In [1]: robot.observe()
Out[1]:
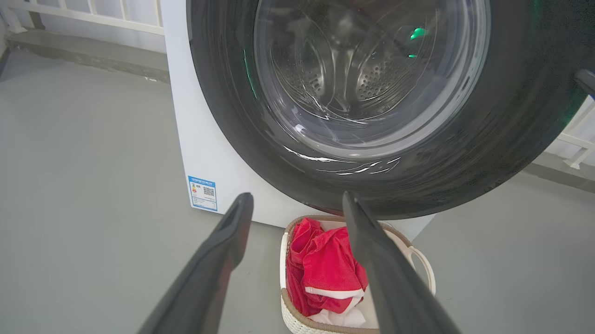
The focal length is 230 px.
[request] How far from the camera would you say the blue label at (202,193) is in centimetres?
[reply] 61.2 centimetres.
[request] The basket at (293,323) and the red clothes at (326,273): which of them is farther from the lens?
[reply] The red clothes.
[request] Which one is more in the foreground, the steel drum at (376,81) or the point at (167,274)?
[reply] The steel drum at (376,81).
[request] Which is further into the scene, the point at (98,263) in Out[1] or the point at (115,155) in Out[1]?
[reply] The point at (115,155) in Out[1].
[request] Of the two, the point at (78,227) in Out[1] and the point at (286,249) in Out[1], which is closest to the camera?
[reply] The point at (286,249) in Out[1].
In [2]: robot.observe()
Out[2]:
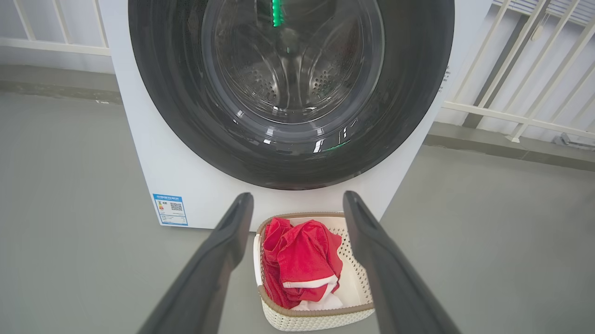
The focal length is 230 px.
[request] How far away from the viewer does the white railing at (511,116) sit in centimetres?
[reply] 157.7 centimetres.
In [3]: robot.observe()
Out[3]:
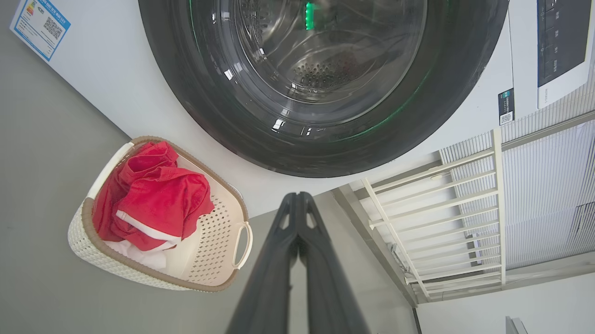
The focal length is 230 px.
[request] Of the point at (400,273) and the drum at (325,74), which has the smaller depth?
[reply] The drum at (325,74).
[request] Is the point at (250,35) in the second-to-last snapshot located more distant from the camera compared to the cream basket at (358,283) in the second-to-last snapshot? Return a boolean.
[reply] False
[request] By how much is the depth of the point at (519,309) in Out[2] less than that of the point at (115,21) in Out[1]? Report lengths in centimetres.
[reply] 61.8 centimetres.
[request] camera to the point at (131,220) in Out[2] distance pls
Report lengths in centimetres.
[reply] 67.0 centimetres.
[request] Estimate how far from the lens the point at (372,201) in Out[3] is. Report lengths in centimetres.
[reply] 202.9 centimetres.
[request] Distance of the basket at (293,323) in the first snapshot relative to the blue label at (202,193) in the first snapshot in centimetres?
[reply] 39.6 centimetres.
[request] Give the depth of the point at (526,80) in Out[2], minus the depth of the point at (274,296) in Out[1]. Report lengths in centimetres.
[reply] 89.3 centimetres.
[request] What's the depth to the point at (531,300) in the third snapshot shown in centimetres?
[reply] 193.8 centimetres.
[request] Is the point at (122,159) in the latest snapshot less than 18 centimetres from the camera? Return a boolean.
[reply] False
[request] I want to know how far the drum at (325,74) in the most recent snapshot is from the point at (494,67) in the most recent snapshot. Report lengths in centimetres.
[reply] 26.6 centimetres.
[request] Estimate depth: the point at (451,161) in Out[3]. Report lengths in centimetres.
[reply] 163.9 centimetres.
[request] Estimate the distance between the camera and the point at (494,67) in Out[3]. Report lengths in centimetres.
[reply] 33.3 centimetres.
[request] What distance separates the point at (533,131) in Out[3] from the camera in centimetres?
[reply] 138.7 centimetres.
